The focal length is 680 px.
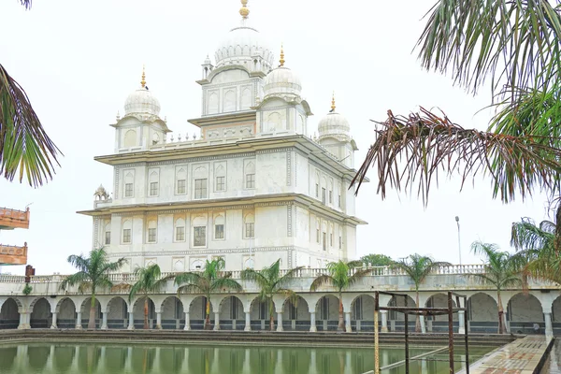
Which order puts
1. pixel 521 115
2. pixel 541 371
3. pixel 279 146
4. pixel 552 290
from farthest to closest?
1. pixel 279 146
2. pixel 552 290
3. pixel 541 371
4. pixel 521 115

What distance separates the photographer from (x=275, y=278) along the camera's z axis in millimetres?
31594

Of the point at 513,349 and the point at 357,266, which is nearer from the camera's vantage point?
the point at 513,349

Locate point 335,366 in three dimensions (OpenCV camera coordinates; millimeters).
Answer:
(1535, 5023, 18969)

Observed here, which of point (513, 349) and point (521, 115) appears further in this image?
point (513, 349)

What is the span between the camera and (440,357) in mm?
19984

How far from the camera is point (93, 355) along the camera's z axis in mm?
23141

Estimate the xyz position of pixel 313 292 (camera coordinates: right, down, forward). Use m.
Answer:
(1.54, 4.88, 31.38)

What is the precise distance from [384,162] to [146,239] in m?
35.9

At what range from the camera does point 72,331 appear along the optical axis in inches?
1283

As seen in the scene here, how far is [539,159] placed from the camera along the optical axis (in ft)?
15.7

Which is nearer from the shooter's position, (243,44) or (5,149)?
(5,149)

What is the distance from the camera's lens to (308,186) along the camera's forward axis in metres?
38.2

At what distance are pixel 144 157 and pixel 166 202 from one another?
123 inches

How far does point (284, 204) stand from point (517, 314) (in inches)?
508

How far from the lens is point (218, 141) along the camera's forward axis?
3862cm

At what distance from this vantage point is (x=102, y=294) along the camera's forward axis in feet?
115

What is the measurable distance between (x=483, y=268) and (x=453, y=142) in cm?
2507

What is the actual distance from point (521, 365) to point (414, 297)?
15204 millimetres

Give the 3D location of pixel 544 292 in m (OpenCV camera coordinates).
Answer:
(10.67, 4.25, 27.31)

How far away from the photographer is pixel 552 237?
543 inches

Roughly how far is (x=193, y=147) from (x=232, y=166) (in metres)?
2.61

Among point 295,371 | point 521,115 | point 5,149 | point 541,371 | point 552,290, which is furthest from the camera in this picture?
point 552,290
